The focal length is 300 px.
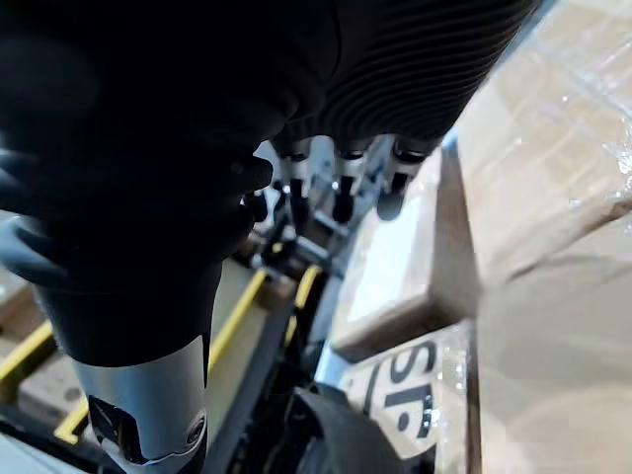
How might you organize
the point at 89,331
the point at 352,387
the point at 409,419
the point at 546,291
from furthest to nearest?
the point at 352,387 > the point at 409,419 > the point at 546,291 > the point at 89,331

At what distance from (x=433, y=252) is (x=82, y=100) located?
24.6cm

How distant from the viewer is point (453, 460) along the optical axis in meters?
0.146

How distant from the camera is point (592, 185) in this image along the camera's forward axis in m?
0.157

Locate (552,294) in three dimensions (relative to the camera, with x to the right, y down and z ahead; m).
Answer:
(0.117, 0.022, 0.145)

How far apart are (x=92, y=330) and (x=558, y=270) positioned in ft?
0.621

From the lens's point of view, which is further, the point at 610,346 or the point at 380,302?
the point at 380,302

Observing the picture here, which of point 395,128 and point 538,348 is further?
point 538,348

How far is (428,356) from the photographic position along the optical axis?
0.672 feet

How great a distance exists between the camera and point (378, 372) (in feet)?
0.822

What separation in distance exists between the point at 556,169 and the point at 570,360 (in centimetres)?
12.2

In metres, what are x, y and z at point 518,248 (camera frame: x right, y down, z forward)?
(0.125, 0.000, 0.181)

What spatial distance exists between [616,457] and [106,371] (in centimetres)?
15.1

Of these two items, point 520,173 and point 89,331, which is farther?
point 520,173

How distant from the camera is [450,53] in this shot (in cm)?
6.3

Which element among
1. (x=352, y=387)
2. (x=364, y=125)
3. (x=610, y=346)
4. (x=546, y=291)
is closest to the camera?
(x=364, y=125)

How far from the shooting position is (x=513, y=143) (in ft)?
0.775

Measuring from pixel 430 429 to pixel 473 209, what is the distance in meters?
0.164

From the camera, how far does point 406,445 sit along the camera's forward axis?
176 mm

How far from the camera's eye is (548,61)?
0.798 ft

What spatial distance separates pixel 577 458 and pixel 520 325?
6.2 centimetres

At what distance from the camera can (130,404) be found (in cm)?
7.2

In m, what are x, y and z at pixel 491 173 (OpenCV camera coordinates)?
(0.146, -0.061, 0.243)
